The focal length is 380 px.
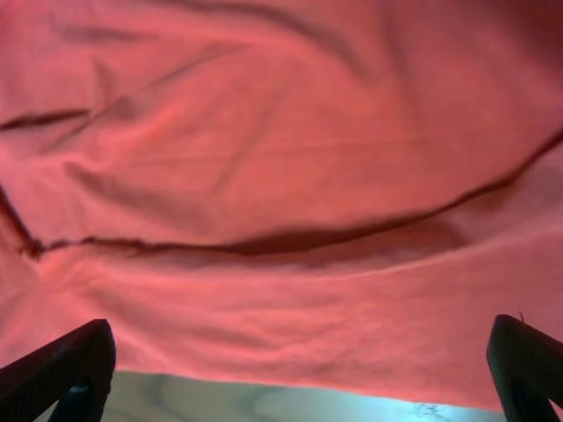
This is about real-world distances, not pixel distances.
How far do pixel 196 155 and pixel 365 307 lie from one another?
0.499 feet

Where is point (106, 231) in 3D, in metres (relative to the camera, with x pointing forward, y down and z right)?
(0.319, 0.017, -0.144)

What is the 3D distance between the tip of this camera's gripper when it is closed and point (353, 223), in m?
0.143

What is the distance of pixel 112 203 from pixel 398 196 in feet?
0.730

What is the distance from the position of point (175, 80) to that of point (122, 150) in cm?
7.3

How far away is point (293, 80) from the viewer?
0.738 ft

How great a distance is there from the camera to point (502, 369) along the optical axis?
0.088m

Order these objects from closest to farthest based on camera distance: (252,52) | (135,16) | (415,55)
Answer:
(415,55) < (252,52) < (135,16)

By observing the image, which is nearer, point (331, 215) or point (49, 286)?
point (331, 215)

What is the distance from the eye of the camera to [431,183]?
0.674ft

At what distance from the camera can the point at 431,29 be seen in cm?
18.8

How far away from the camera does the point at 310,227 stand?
0.242 m

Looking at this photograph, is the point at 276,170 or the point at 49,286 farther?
the point at 49,286

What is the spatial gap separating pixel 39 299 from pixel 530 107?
0.435 metres

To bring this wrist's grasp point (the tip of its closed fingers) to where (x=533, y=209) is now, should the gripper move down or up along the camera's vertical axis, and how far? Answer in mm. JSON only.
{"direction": "up", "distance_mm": 35}

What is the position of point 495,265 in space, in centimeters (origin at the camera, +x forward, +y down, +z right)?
(20.1, 3.0, 11.7)

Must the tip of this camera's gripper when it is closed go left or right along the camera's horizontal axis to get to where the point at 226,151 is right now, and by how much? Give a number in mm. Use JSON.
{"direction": "left", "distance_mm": 40}

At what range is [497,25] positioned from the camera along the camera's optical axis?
0.176 m

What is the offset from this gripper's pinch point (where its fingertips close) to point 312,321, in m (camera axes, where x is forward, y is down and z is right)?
(0.161, 0.040, 0.017)

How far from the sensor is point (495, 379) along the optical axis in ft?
0.300

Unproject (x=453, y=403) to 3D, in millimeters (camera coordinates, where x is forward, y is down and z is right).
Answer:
(225, 117, 104)

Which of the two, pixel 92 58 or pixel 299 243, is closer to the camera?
pixel 299 243

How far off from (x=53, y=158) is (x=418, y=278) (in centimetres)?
30.1

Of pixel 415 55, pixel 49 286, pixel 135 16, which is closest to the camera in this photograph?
pixel 415 55

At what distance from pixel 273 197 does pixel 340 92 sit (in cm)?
7.8

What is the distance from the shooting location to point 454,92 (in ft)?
0.624

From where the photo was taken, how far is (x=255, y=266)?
0.259m
